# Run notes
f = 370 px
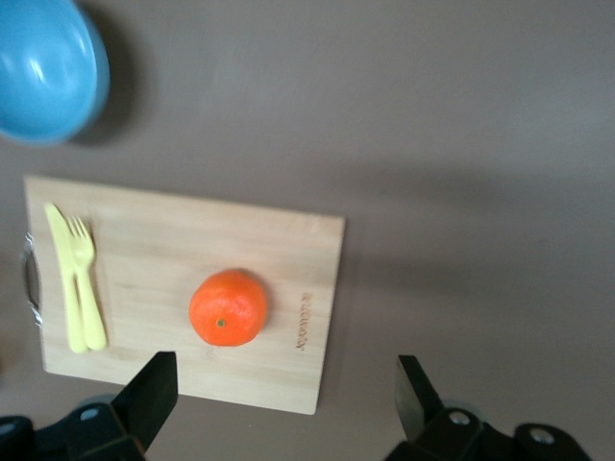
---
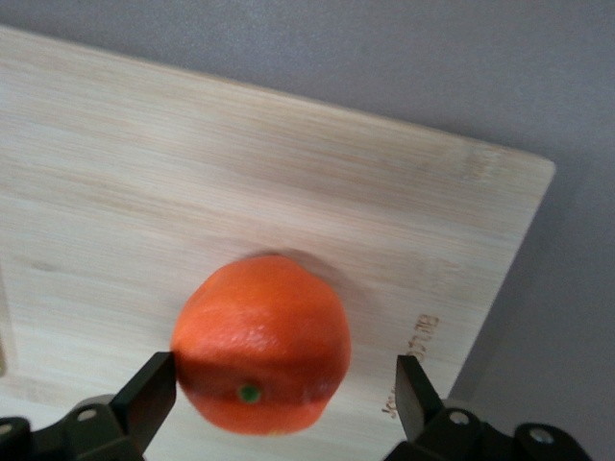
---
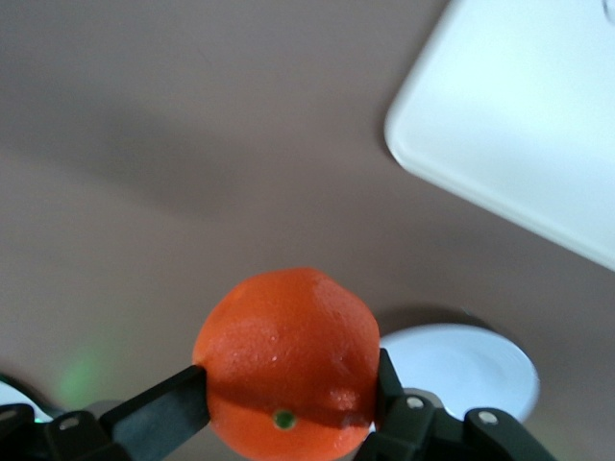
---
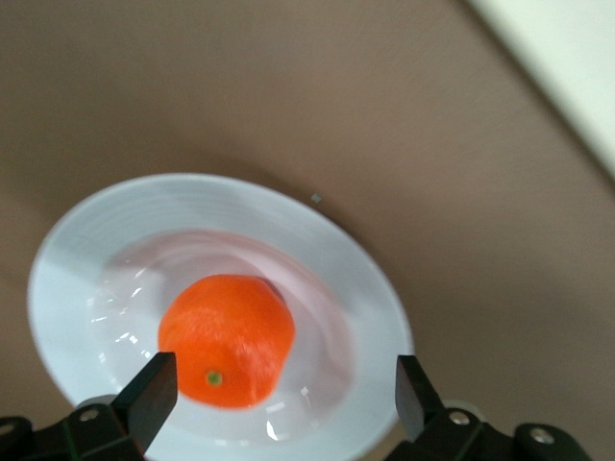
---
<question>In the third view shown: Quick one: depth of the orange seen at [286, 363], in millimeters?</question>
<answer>123</answer>
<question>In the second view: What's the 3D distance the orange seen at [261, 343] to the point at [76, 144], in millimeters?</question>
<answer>123</answer>
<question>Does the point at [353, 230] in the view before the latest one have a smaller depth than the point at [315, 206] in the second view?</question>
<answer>no</answer>
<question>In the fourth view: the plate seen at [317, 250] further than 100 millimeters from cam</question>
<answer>yes</answer>
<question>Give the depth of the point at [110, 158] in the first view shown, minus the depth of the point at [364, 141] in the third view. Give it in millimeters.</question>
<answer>69</answer>
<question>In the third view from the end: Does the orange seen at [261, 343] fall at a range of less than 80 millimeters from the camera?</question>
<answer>no</answer>
